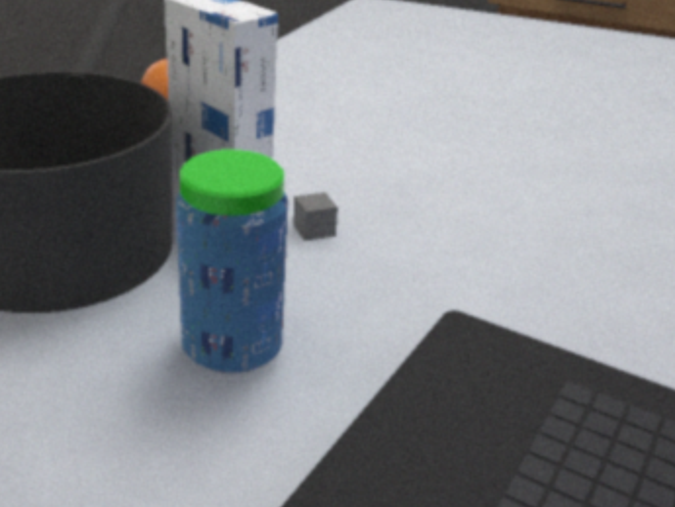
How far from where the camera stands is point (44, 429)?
1.539ft

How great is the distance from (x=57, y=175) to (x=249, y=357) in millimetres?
173

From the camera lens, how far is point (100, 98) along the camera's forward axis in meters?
0.677

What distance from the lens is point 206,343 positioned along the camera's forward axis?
20.09 inches

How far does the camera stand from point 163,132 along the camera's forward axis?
57.5cm

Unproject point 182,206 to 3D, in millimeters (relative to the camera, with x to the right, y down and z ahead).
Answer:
(-93, -28, 476)

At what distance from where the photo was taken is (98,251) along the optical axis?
1.831ft

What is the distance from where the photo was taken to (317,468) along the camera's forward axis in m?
0.449

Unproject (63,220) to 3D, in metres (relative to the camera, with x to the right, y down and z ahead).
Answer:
(-0.187, -0.023, 0.531)

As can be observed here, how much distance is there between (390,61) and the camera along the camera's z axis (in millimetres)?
1094

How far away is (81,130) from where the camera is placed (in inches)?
27.33

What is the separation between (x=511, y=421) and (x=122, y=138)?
40.1 centimetres

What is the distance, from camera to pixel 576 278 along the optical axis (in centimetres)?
65.8

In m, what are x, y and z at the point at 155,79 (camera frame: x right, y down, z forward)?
(-0.195, -0.187, 0.841)

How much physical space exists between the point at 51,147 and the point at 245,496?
399 millimetres
